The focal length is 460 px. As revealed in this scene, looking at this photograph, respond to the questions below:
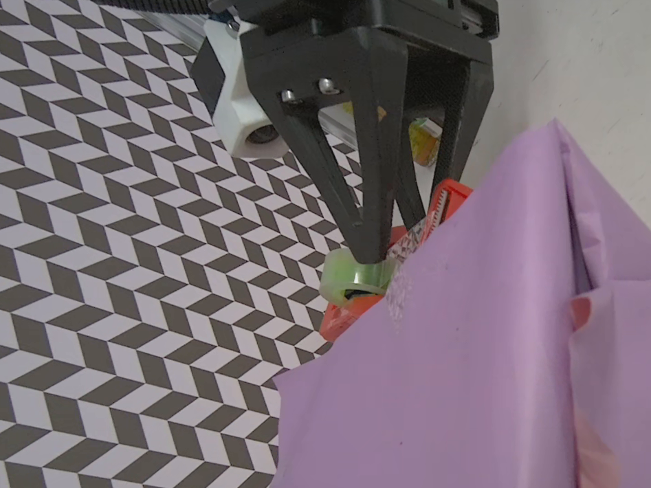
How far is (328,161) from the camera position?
0.220 metres

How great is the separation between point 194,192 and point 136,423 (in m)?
0.265

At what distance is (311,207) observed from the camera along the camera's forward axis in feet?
2.287

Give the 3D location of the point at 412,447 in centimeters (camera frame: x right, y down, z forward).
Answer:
(2.3, 5.2, 12.0)

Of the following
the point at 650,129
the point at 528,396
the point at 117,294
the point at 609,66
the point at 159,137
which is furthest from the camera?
the point at 159,137

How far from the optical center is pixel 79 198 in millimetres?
573

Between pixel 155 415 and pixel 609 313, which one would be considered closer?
pixel 609 313

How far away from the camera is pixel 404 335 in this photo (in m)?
0.154

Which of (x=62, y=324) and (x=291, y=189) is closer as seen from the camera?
(x=62, y=324)

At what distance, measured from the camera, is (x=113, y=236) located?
56.1cm

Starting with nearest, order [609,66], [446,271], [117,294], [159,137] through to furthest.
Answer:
[446,271] → [609,66] → [117,294] → [159,137]

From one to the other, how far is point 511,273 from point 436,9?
0.425 feet

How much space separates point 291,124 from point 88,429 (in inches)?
13.67

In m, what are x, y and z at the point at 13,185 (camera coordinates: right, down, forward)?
(-0.270, -0.042, 0.559)

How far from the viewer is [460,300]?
0.120 m

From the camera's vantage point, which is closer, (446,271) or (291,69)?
(446,271)

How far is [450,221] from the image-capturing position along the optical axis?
0.149 meters

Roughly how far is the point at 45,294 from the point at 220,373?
0.153 meters

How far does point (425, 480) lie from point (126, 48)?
0.705 metres

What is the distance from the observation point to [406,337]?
152 millimetres

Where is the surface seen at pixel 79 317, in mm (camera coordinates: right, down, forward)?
(-207, 68, 503)

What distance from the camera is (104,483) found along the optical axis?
1.406ft

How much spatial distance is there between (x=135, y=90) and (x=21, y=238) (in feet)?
0.760
